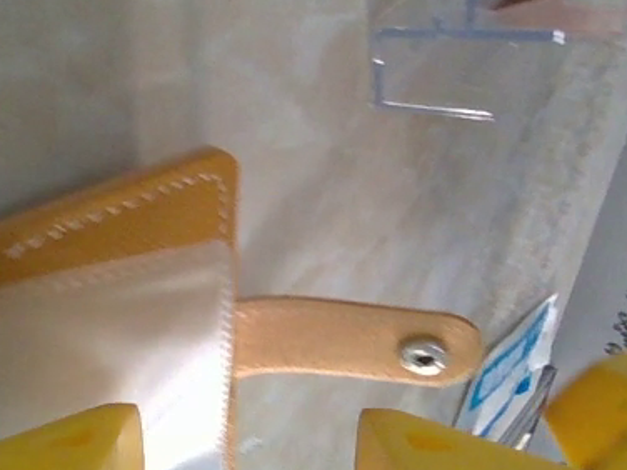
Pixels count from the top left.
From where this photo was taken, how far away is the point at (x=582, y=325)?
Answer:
26.6 inches
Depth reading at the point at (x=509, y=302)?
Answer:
15.5 inches
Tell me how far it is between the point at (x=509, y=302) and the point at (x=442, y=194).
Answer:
7.2 inches
